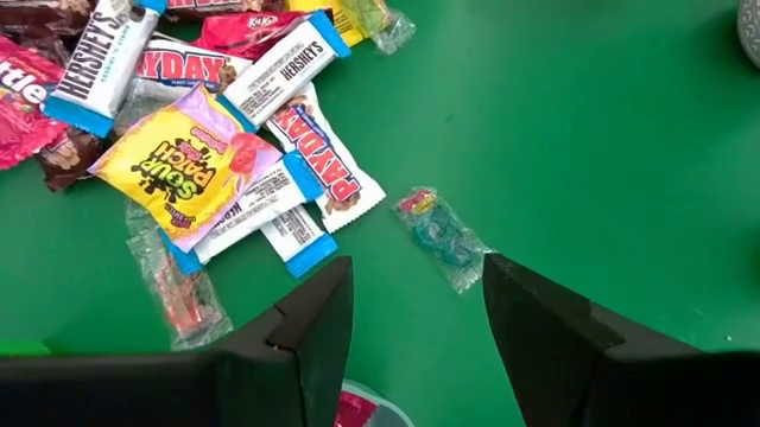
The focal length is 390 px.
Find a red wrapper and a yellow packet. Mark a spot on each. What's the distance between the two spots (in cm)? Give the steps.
Red wrapper: pixel (241, 34), depth ≈ 24.3 cm
Yellow packet: pixel (185, 160), depth ≈ 22.1 cm
Difference across the image ≈ 8.6 cm
Depth difference = 24.3 − 22.1 = 2.2 cm
Total distance = √(difference across the image² + depth difference²) = √(8.6² + 2.2²) = 8.9 cm
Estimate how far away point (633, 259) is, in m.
0.28
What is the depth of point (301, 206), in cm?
24.4
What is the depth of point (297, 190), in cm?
23.5
